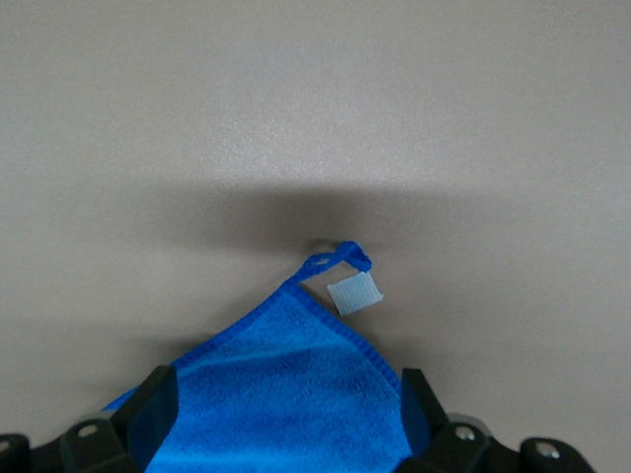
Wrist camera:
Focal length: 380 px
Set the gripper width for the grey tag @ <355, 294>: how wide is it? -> 0.022 metres
